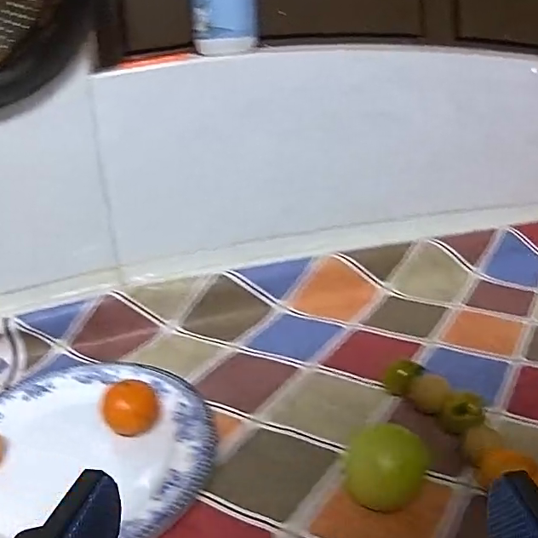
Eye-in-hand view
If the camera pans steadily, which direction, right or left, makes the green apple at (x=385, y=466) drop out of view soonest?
Left.
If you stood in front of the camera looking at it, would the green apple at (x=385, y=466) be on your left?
Yes.
